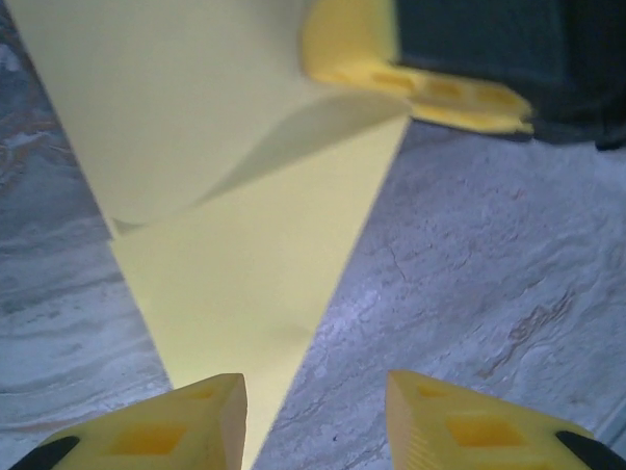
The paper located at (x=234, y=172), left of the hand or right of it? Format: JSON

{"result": "left"}

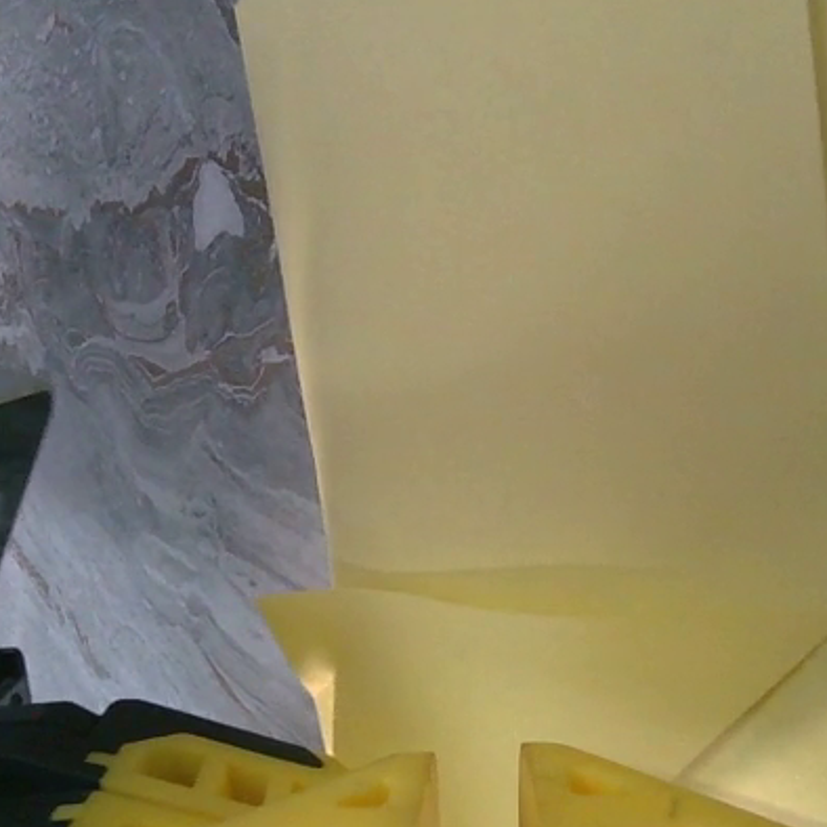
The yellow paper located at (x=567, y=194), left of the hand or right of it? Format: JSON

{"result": "right"}

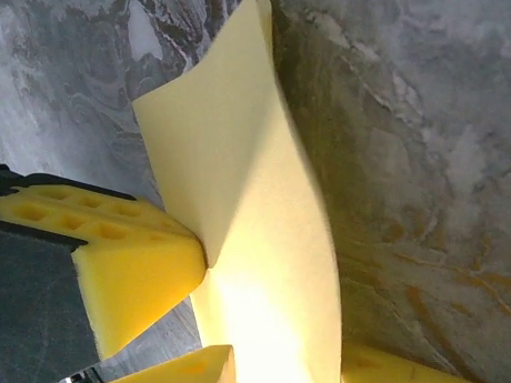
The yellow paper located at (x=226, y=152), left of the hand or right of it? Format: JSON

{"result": "left"}

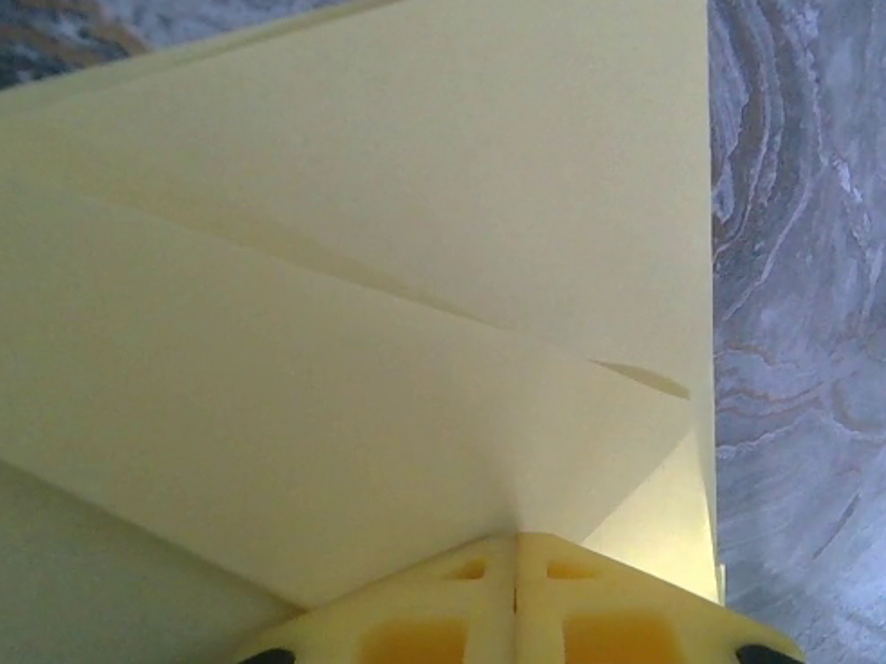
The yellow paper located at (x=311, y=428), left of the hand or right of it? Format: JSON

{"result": "left"}

